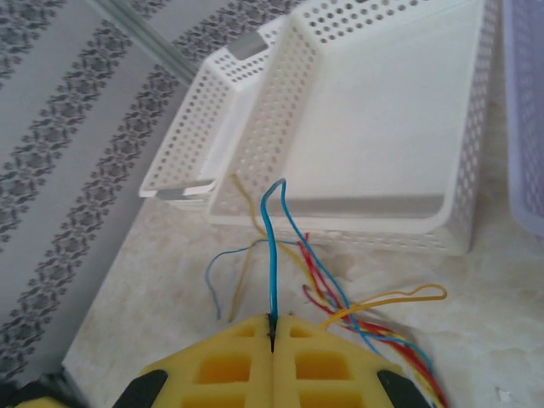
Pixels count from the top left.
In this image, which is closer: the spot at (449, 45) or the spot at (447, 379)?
the spot at (447, 379)
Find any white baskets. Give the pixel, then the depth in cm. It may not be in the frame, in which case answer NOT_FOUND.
(374, 127), 37.7 cm
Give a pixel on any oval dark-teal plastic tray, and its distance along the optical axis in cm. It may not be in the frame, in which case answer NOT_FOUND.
NOT_FOUND
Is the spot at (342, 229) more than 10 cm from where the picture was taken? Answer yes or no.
yes
